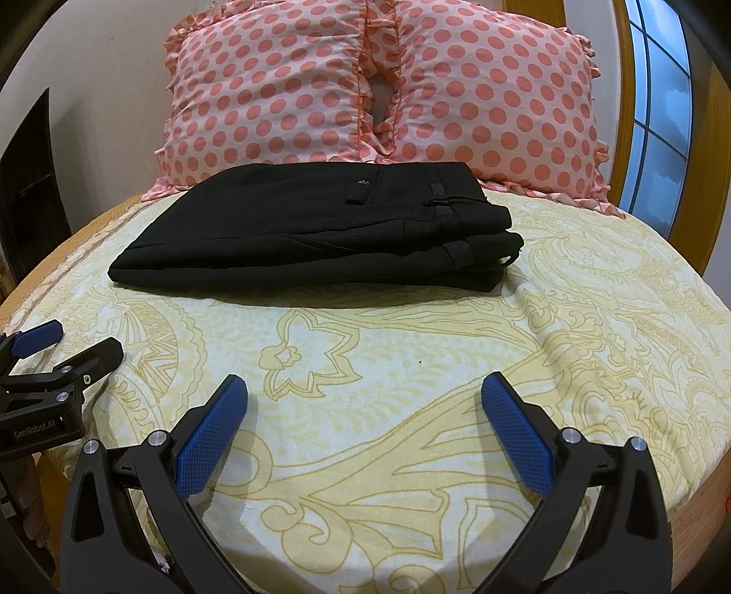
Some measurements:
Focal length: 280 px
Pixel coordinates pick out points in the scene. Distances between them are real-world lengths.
The segment joining the point at (342, 364) and the point at (553, 442) has a length of 9.3 centimetres.
Judging by eye, the point at (463, 234) is 15.5 centimetres from the camera.
From the viewpoint of this photo, the point at (227, 315) is 15.3 centimetres away.
The depth of the point at (342, 364) is 12.6 centimetres.
The point at (532, 291) and the point at (410, 187) are 14.6 centimetres apart.
When the point at (359, 468) and the point at (553, 442) are compared by distance to the camera, the closer is the point at (553, 442).
Out of the point at (410, 187) and the point at (532, 291), closest to the camera is the point at (532, 291).
